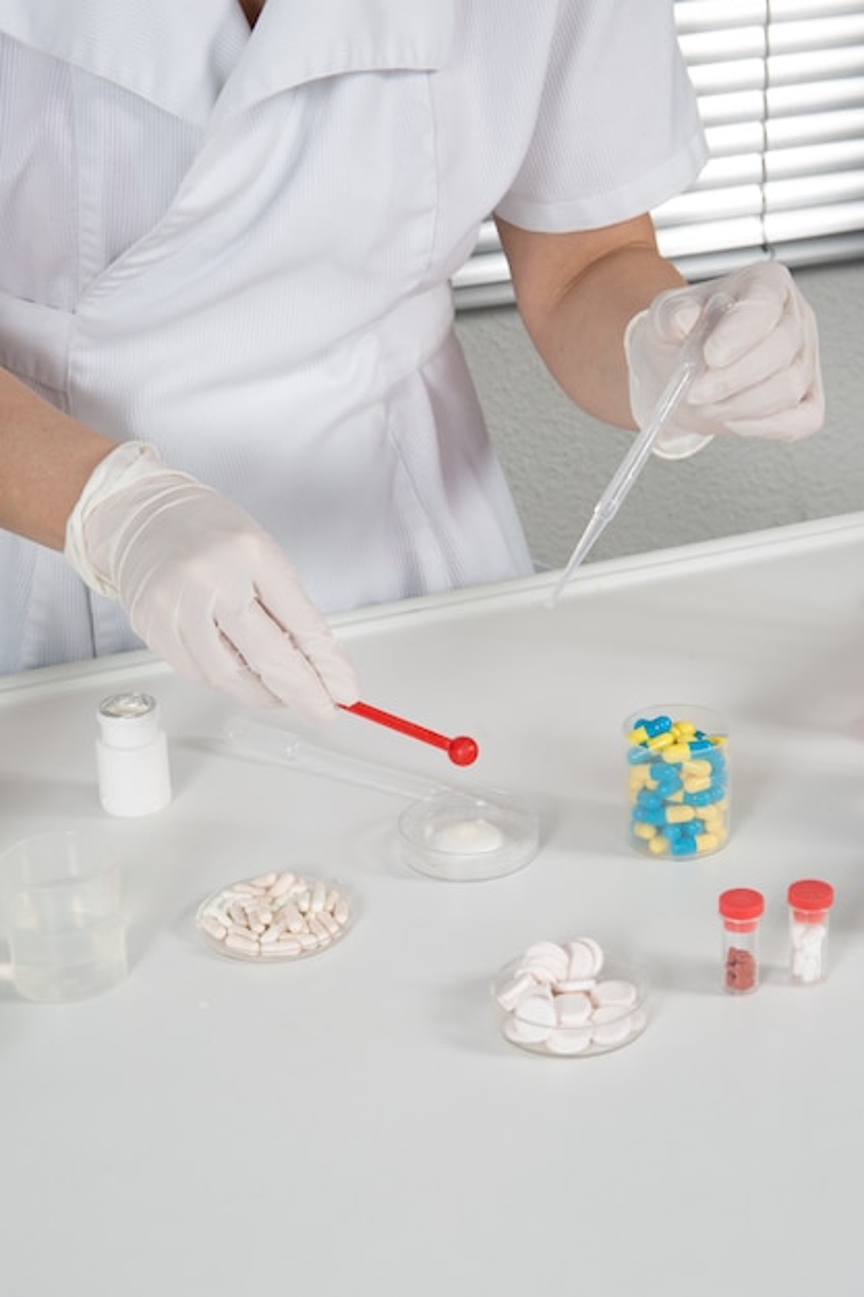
How far is the plastic container of capsules from where the picture was taken? A rough figure will do. Answer: about 1.2m
Compute the depth of the pile of white pills seen at <568, 1001> in camera coordinates. A rough figure will do. Answer: about 1.1m
Depth-wise, the red stirring rod or pixel <606, 336>: which comes first? Answer: the red stirring rod
Looking from the camera, how much further away is pixel <347, 253> than the white latex glove seen at <204, 585>? A rough figure will do. Answer: about 0.2m
What's the z-distance of the glass pipette seen at <647, 438> from the camera? A rough figure will do. Answer: about 1.3m
